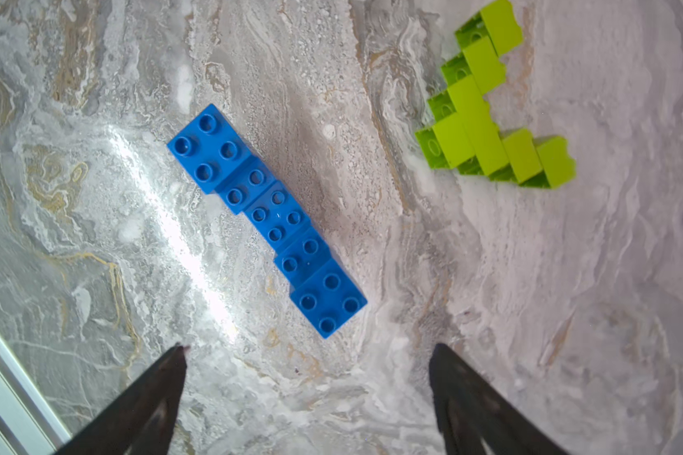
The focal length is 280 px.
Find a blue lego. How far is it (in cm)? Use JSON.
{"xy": [267, 218], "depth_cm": 18.3}
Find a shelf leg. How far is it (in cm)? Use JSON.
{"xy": [481, 119], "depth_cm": 18.9}
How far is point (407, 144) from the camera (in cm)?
22.1
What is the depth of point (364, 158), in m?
0.22
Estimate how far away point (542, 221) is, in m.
0.23
